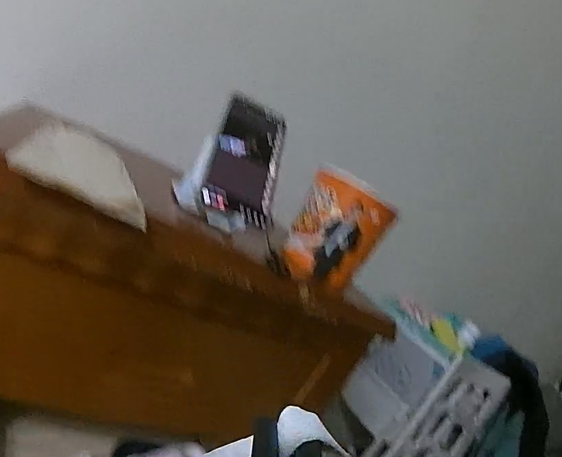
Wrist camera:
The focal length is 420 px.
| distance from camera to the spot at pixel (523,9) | 88.8 centimeters |
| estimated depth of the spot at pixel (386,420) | 89.5 centimeters |
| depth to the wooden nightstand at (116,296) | 33.2 centimeters |
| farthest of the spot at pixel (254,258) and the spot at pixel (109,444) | the spot at pixel (109,444) |
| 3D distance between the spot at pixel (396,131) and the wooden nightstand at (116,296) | 70.7 centimeters |
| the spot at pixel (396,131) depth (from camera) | 86.5 centimeters |
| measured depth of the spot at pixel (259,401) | 45.0 centimeters |
